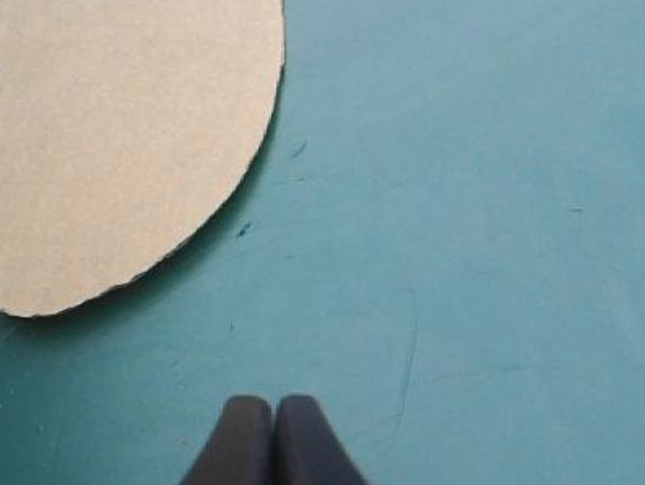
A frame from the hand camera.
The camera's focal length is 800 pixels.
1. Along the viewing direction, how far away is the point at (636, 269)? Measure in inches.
9.7 inches.
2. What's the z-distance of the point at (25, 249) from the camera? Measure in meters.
0.245 meters.
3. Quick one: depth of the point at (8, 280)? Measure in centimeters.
24.1 centimeters.
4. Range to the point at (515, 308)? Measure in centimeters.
24.0 centimeters.
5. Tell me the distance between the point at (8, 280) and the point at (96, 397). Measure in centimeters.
4.7 centimeters.
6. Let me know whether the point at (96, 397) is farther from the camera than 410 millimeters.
No.
